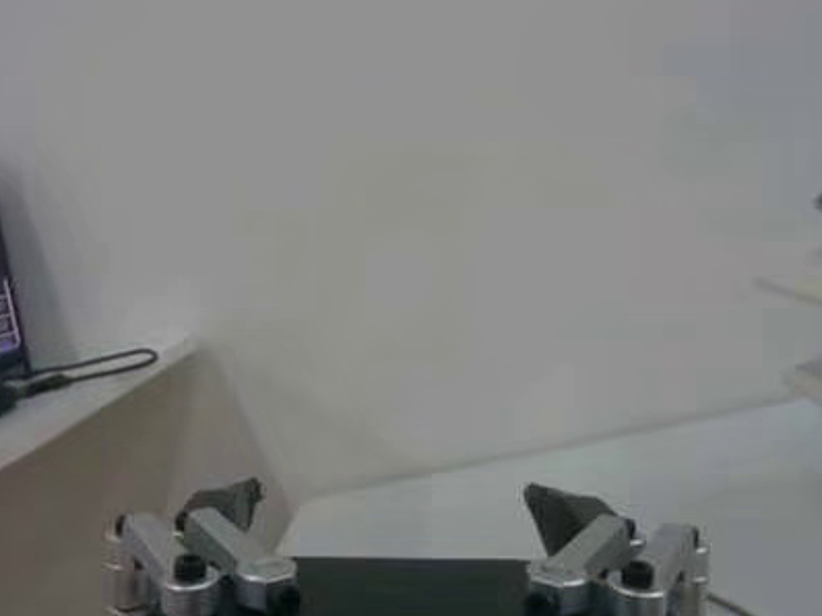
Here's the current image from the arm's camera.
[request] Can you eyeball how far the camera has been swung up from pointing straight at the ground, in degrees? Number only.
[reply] 82
